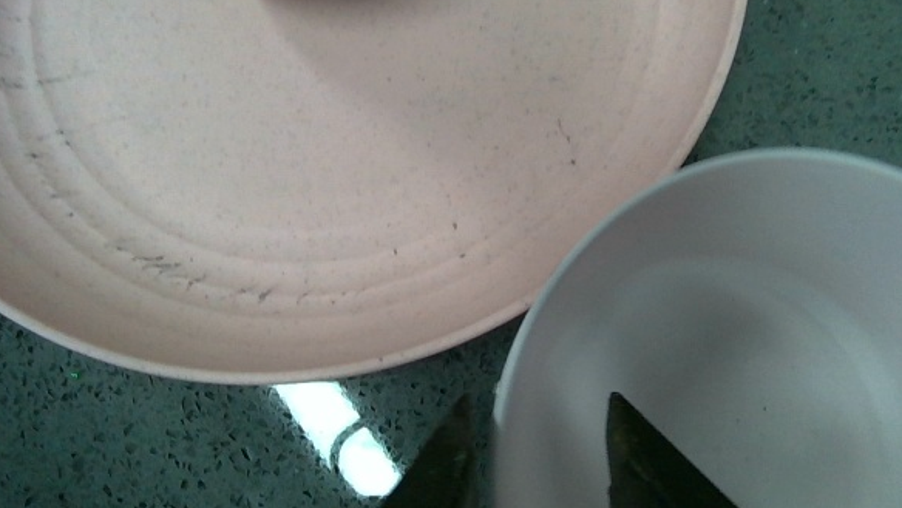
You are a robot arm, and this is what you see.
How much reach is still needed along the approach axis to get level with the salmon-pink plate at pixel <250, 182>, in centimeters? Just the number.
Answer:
7.8
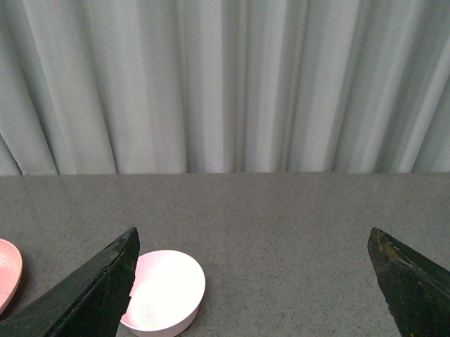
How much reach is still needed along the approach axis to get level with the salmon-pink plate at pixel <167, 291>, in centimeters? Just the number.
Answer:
19.2
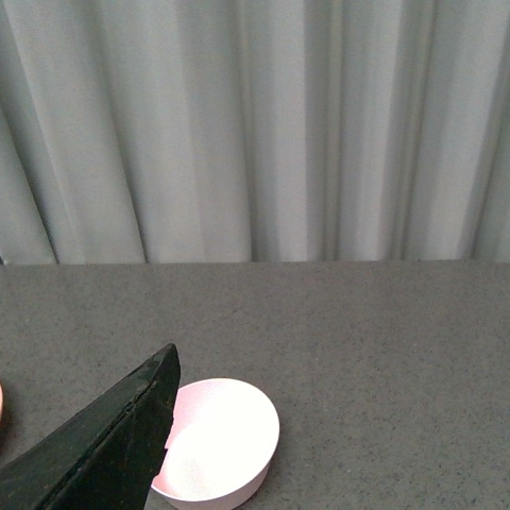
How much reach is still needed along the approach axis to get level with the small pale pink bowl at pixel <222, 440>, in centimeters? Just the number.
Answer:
19.1
